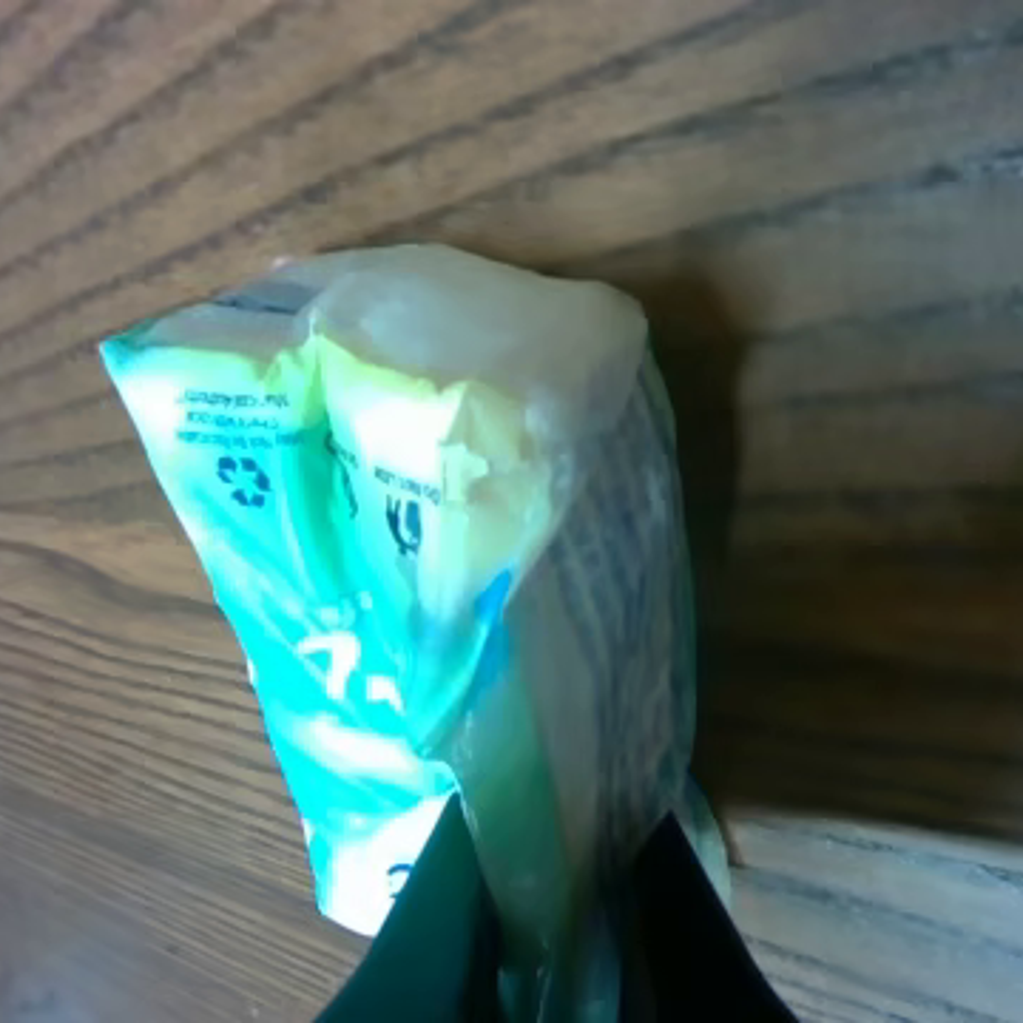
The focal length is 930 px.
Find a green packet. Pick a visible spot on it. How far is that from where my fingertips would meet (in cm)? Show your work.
Where the fingertips would meet: at (589, 847), depth ≈ 9.5 cm
Green packet: at (402, 402), depth ≈ 6.6 cm
Forward = object depth - fingertip depth = 6.6 - 9.5 = -2.9 cm
Right of the fingertips ≈ -1.3 cm
Down from the fingertips ≈ -4.2 cm
Total distance = sqrt(forward^2 + right^2 + down^2) = sqrt((-2.9)^2 + (-1.3)^2 + (-4.2)^2) = 5.3 cm
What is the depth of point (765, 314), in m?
0.074
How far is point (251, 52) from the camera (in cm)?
8.9
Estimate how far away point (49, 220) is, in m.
0.116
